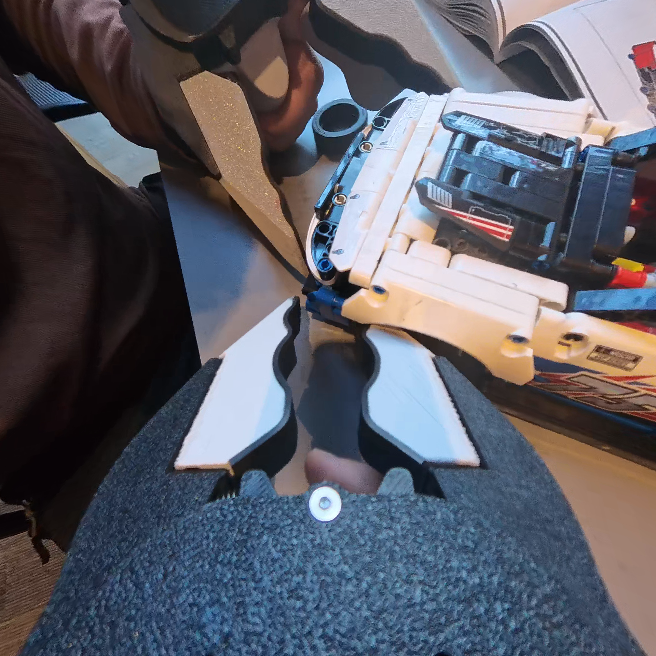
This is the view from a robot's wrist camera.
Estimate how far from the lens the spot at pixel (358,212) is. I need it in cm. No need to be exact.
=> About 11 centimetres.
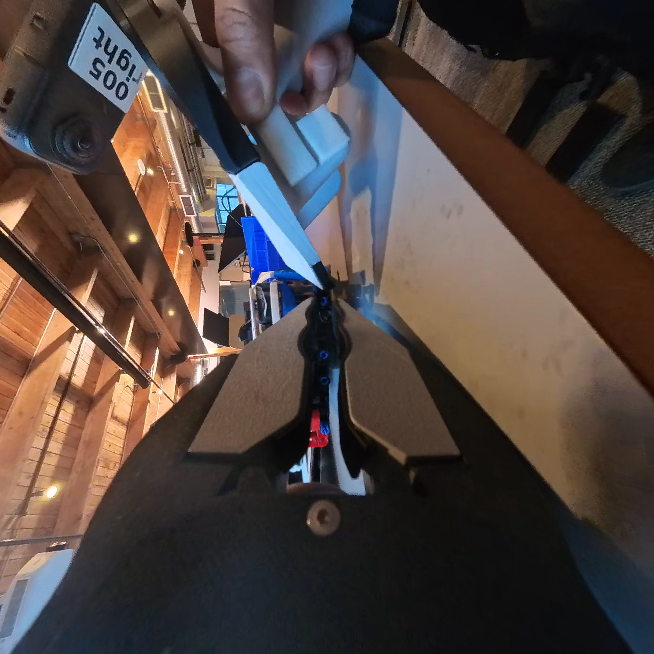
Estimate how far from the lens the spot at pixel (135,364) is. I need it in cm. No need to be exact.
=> About 465 centimetres.
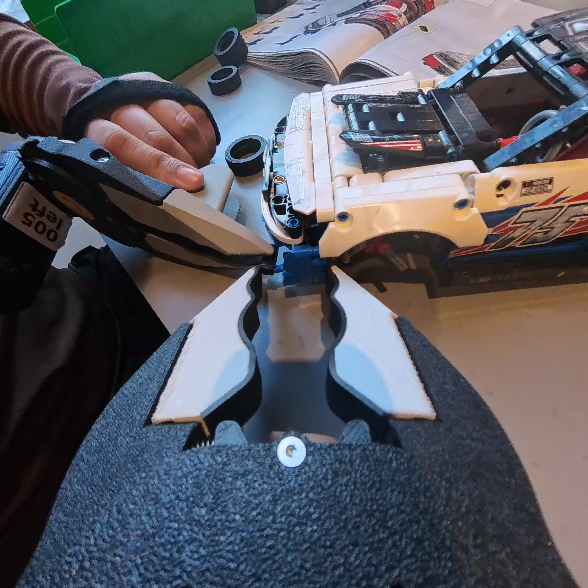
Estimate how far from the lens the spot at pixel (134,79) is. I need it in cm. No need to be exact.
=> About 17 centimetres.
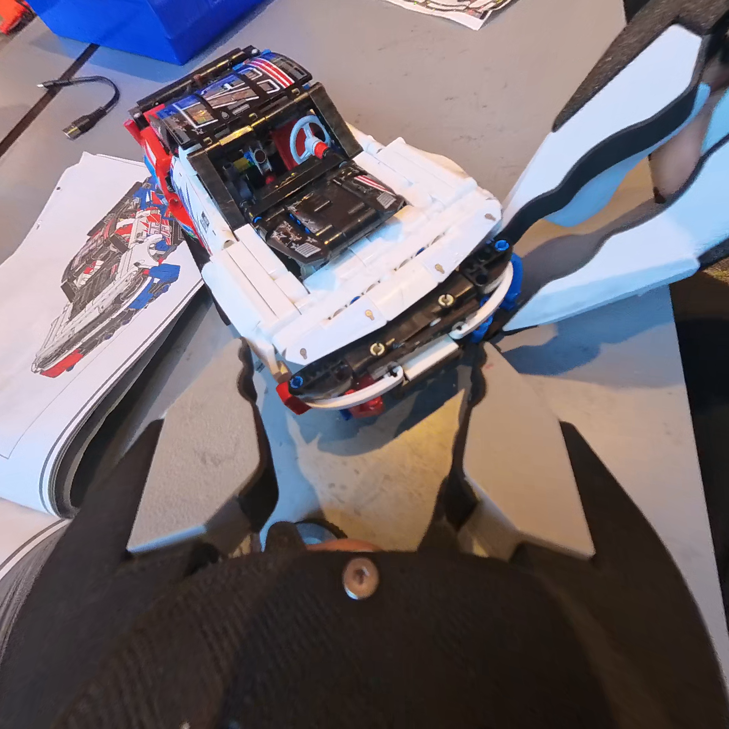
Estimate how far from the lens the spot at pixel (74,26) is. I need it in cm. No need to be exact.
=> About 37 centimetres.
